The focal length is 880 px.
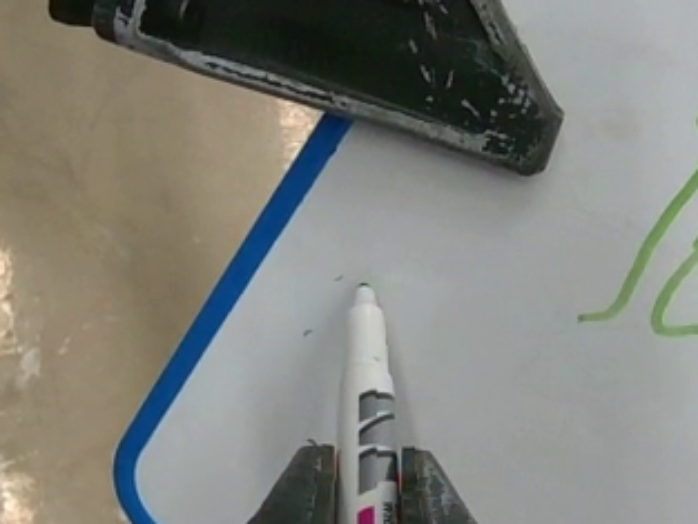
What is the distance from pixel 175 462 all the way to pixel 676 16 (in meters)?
0.143

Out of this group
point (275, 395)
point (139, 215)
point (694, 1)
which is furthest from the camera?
point (139, 215)

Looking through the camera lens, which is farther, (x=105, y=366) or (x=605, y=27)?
(x=105, y=366)

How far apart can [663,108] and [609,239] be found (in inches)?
1.01

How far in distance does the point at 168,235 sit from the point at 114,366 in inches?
2.69

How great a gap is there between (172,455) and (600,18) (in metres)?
0.133

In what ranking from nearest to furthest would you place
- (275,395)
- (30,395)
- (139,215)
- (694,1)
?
(694,1) < (275,395) < (30,395) < (139,215)

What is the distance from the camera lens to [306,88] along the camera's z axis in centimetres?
16.8

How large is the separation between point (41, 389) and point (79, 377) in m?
0.017

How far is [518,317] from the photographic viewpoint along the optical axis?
17.6 centimetres

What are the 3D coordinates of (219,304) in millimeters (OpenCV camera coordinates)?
(-29, 10, 197)

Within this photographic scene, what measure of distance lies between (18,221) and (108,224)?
0.041 metres

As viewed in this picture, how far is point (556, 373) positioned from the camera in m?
0.175

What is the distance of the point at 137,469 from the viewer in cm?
21.0

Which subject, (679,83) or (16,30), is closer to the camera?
(679,83)

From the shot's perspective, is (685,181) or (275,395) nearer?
(685,181)

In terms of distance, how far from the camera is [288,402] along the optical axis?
0.641 ft

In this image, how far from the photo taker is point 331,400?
193mm

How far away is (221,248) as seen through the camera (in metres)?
0.431

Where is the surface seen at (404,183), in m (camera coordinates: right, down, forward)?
(0.011, -0.015, 0.177)

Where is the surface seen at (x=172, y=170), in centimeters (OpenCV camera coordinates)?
(-8.6, -4.4, 43.9)

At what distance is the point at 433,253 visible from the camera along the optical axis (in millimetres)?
179

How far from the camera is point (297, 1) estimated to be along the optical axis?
0.542 ft
